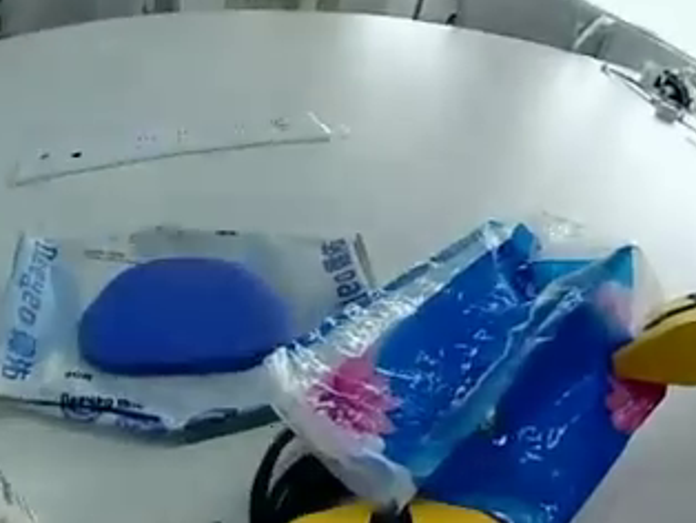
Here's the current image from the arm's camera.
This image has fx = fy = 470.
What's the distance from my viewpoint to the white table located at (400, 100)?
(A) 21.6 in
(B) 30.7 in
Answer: A
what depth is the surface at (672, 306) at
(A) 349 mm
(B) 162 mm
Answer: B
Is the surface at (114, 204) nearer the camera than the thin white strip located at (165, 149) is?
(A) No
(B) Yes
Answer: B
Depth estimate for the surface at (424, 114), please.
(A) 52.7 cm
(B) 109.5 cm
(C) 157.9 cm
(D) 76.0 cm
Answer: A
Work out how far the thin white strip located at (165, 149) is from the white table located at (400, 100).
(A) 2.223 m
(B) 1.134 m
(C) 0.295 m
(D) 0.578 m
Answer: C
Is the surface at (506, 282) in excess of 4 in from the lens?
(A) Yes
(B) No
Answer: A
